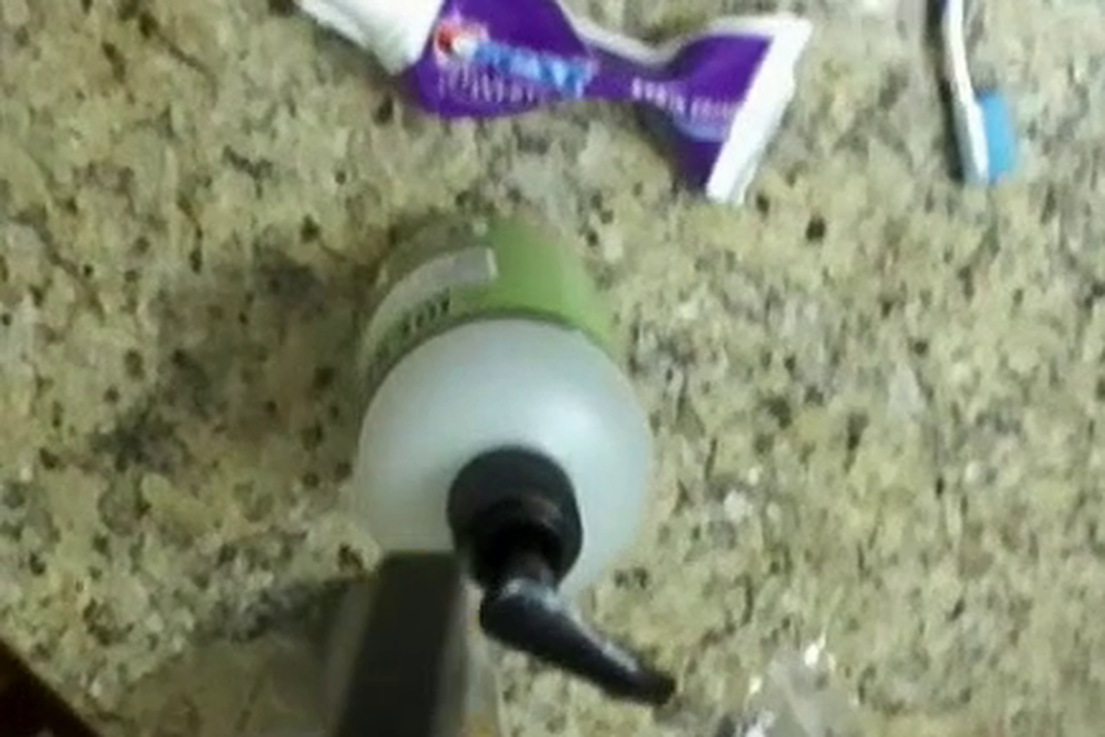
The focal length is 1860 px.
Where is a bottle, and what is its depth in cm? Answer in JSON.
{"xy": [501, 466], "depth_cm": 38.7}
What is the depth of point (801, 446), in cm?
54.5
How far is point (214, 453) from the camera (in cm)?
52.2
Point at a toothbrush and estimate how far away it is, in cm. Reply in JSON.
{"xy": [986, 156], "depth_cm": 51.2}
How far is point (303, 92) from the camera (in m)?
0.490
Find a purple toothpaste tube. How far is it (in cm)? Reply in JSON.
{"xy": [433, 3], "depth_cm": 46.0}
